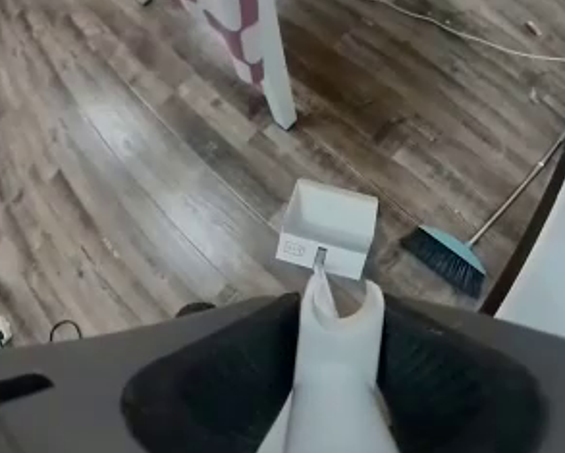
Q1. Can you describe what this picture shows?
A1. A gripper is seen from above near a small white open container on a wood-look floor, with a broom to the right and a white leg with pink and white fabric near the top.

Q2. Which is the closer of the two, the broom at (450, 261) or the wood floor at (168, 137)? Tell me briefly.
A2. Looks like the broom.

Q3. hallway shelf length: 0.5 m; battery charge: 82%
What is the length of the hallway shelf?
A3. The hallway shelf is 0.5 m long.

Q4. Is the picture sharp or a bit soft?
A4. It is a bit soft, with fine details looking slightly blurry.

